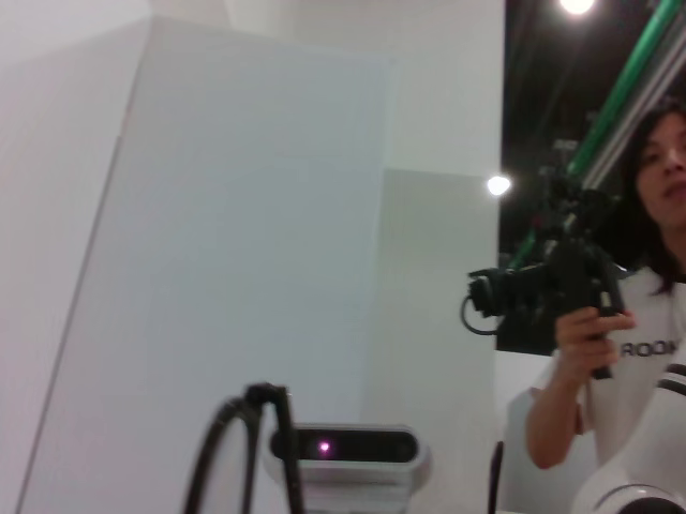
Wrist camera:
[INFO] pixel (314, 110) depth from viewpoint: 40.8 inches
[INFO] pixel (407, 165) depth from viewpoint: 81.7 inches
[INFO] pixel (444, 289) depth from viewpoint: 77.2 inches
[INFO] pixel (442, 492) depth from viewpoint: 67.3 inches
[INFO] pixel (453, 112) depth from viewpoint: 84.2 inches
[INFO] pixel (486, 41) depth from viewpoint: 87.5 inches
